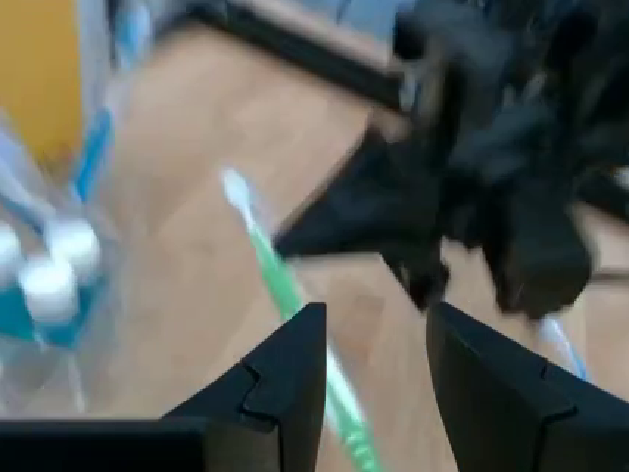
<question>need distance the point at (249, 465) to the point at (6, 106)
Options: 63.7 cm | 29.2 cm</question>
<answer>29.2 cm</answer>
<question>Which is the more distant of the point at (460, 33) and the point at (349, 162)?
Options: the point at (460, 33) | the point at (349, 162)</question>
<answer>the point at (349, 162)</answer>
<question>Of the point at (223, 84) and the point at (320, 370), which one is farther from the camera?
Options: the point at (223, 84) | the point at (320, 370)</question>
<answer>the point at (223, 84)</answer>
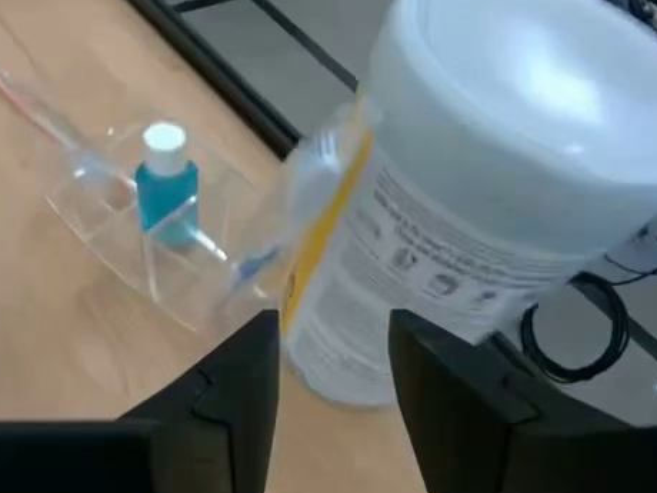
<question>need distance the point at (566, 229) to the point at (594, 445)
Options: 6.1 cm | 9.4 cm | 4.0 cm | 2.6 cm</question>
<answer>9.4 cm</answer>
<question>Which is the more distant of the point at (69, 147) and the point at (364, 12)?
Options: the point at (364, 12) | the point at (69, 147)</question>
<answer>the point at (364, 12)</answer>
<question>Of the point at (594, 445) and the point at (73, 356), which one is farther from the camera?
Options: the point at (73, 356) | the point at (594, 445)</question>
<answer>the point at (73, 356)</answer>
